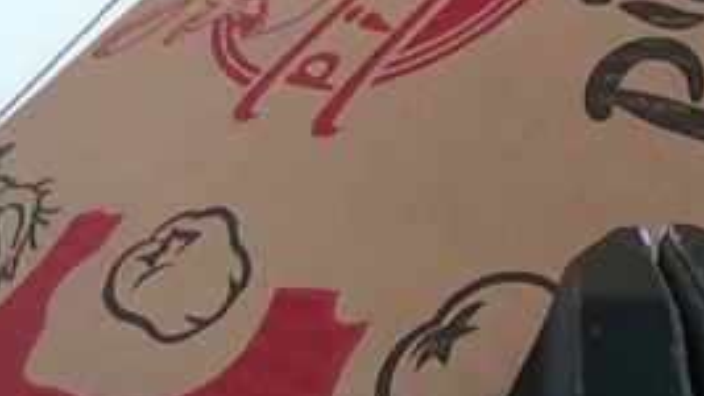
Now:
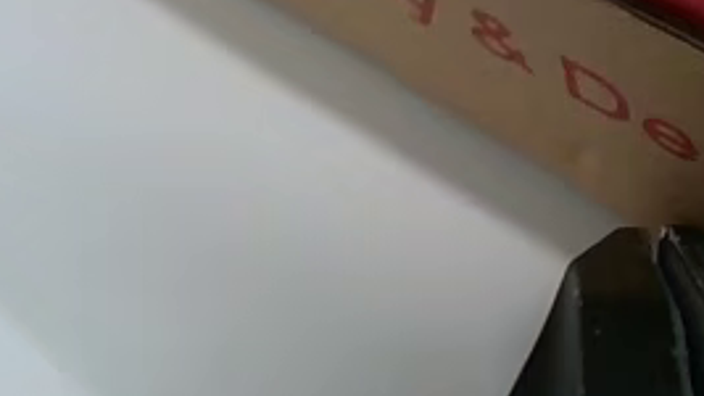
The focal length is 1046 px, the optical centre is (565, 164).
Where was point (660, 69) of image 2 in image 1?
out of view
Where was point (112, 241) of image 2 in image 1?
out of view
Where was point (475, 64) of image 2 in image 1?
out of view
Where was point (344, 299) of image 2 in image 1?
out of view
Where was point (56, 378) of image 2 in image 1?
out of view
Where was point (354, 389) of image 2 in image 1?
out of view
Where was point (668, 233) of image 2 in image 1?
on the gripper
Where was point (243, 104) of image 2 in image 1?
out of view
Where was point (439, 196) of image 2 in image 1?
out of view
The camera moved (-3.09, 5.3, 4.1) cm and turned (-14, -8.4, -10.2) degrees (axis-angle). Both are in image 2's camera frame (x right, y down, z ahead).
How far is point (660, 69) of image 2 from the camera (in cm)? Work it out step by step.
Match in image 1: out of view, so can't triangulate
Estimated depth ≈ 7.6 cm
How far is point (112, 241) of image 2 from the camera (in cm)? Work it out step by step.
Match in image 1: out of view, so can't triangulate
Estimated depth ≈ 10.9 cm
